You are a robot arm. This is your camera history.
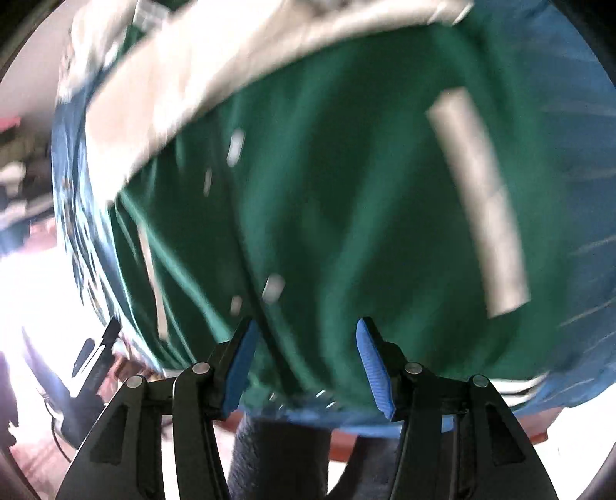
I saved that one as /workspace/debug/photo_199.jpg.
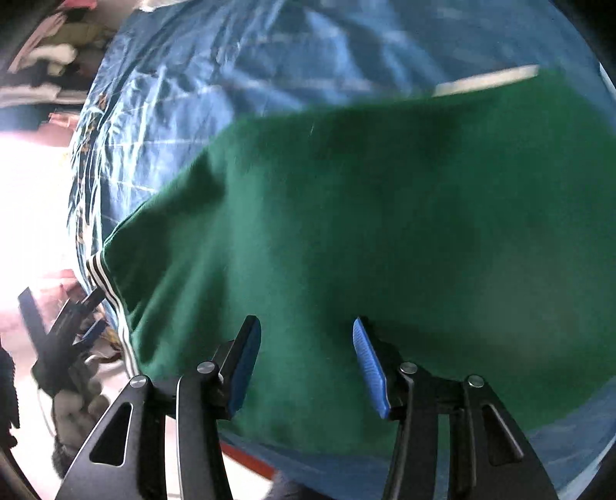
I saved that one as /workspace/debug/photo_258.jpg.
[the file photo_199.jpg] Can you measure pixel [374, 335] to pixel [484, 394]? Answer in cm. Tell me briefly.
Best guess: 5.5 centimetres.

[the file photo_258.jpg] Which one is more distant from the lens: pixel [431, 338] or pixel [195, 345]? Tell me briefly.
Pixel [195, 345] is further away.

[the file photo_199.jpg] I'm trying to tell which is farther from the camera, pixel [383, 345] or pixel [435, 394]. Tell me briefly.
Probably pixel [383, 345].

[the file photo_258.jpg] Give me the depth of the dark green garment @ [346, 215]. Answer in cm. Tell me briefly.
I'd say 13.8 centimetres.

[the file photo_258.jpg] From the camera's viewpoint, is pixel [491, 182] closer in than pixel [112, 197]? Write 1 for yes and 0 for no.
1

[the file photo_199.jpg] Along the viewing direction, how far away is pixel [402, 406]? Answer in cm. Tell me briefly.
It's about 6.2 centimetres away.

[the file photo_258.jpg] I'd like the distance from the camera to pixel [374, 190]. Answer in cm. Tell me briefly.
The camera is 13.3 centimetres from pixel [374, 190].

